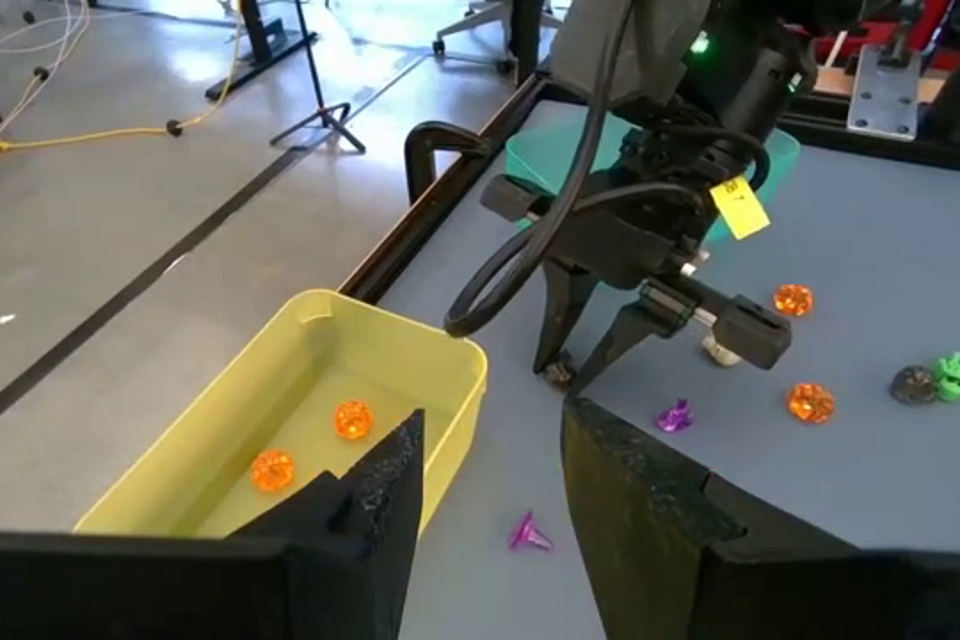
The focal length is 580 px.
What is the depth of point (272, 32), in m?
2.975
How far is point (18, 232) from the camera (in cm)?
203.2
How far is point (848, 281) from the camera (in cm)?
40.4
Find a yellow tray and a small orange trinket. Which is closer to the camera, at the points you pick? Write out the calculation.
Yellow tray: pixel (336, 352), depth ≈ 37.0 cm
Small orange trinket: pixel (809, 399), depth ≈ 33.6 cm
Compare the depths: 33.6 < 37.0
Closer: small orange trinket
